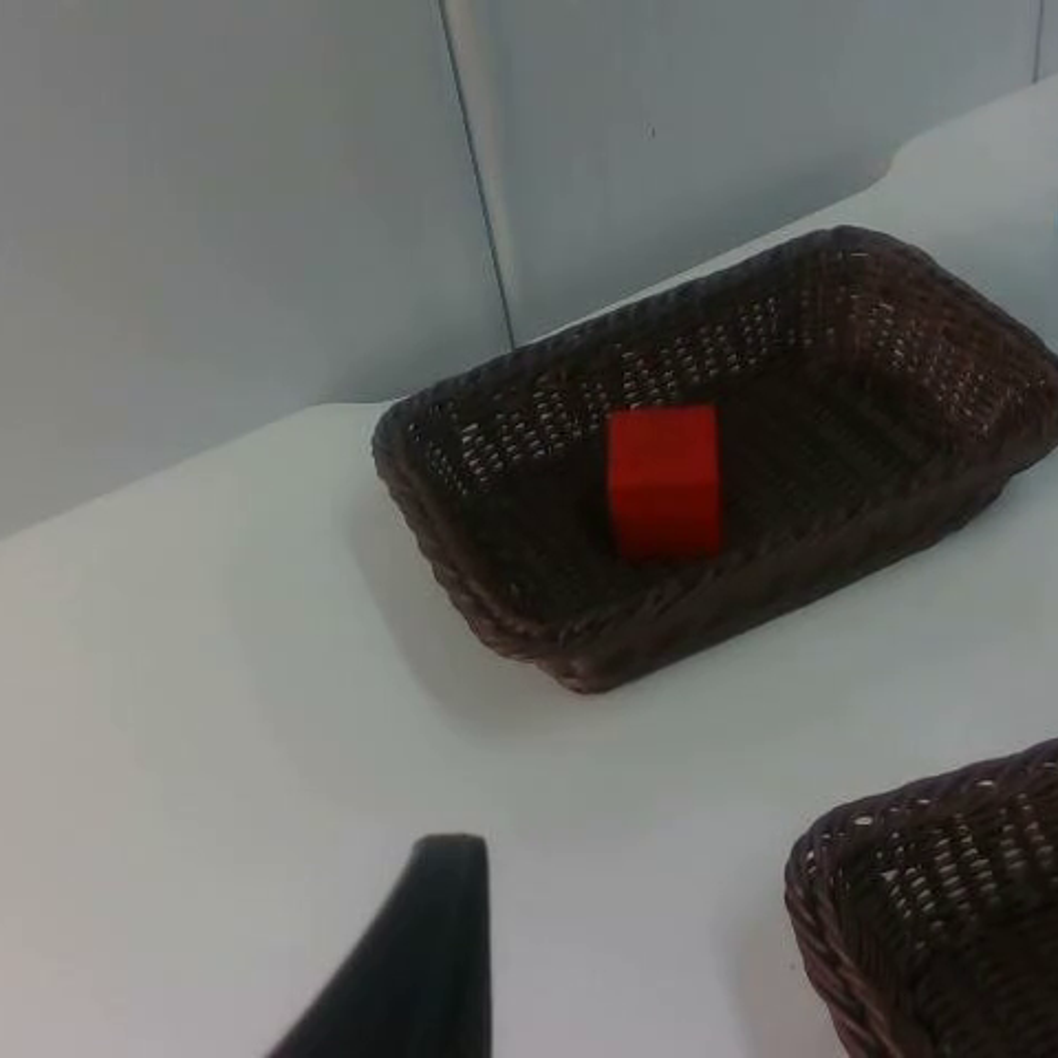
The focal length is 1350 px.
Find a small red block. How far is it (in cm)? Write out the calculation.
Location: (664, 472)
Opposite edges: (660, 408), (667, 555)
Size in pixels = √((667 - 660)² + (555 - 408)²) = 147 px
Real size ≈ 6.8 cm
Depth = focal length × real size / size in pixels = 1350 × 6.8 / 147 = 62.4 cm
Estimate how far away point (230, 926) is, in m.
0.553
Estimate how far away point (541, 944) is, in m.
0.524
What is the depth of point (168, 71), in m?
0.640
